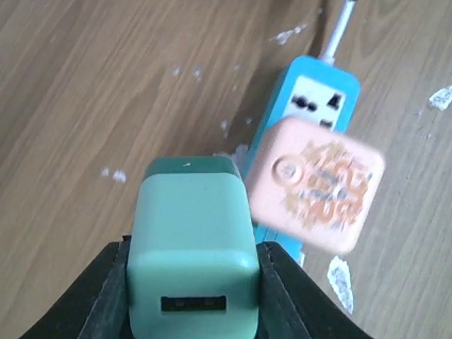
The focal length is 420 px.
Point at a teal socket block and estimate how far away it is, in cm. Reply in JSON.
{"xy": [191, 260], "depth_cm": 7.7}
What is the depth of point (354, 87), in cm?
27.2
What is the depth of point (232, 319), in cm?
8.0
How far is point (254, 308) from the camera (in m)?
0.08
